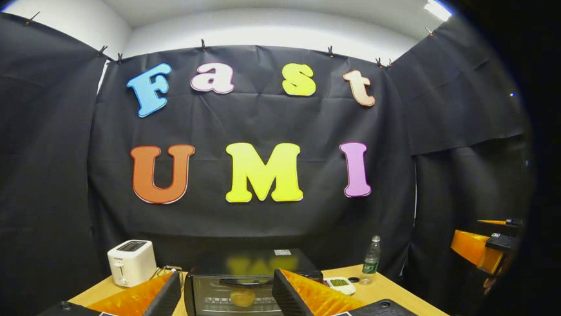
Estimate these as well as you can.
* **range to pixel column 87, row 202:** 24.1 inches
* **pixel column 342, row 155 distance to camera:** 38.4 inches
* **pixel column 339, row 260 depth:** 33.7 inches
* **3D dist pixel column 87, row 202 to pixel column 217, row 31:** 55.9 inches
